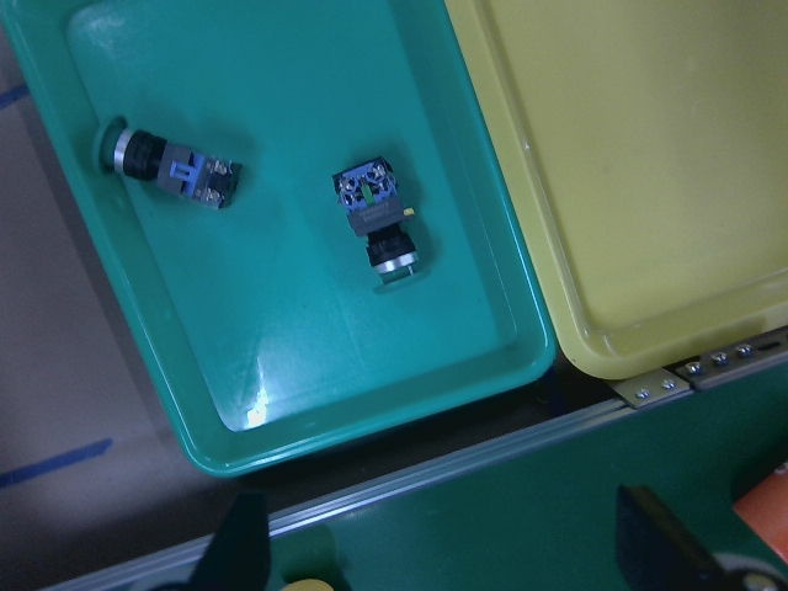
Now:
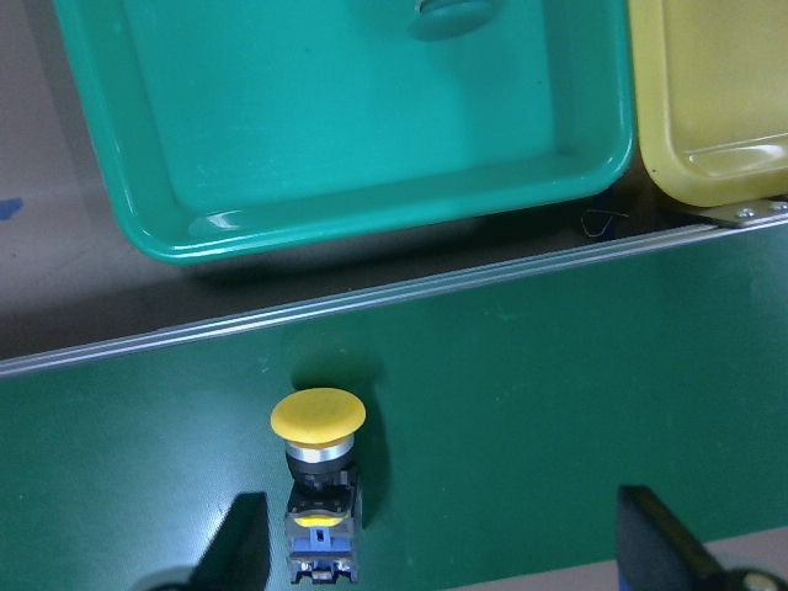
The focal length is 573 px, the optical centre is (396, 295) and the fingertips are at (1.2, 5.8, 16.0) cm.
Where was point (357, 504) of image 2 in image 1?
out of view
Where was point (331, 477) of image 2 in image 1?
out of view
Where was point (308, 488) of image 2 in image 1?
out of view
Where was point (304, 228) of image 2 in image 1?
[320, 436]
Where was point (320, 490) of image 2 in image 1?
out of view
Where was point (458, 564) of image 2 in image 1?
out of view
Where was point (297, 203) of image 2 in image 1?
[313, 414]
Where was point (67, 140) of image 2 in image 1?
[140, 393]
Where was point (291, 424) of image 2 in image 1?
out of view
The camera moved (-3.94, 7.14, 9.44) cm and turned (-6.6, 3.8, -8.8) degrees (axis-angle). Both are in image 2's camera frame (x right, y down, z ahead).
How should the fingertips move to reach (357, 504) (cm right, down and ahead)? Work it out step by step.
In image 1: out of view, so can't triangulate
Depth by eye ≈ 25.0 cm
Right of the camera = (x - centre x) × depth / focal length = (357 - 396) × 25.0 / 573 = -1.7 cm
Down from the camera = (y - centre y) × depth / focal length = (504 - 295) × 25.0 / 573 = 9.1 cm
From the fingertips = (right, down, depth) - fingertips = (-1.7, 9.1, 25.0) - (1.2, 5.8, 16.0) = (-2.9, 3.3, 9.0) cm
Between the fingers? no
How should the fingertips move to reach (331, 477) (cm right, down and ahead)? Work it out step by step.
In image 1: out of view, so can't triangulate
Depth by eye ≈ 23.7 cm
Right of the camera = (x - centre x) × depth / focal length = (331 - 396) × 23.7 / 573 = -2.7 cm
Down from the camera = (y - centre y) × depth / focal length = (477 - 295) × 23.7 / 573 = 7.5 cm
From the fingertips = (right, down, depth) - fingertips = (-2.7, 7.5, 23.7) - (1.2, 5.8, 16.0) = (-3.9, 1.7, 7.7) cm
Between the fingers? no
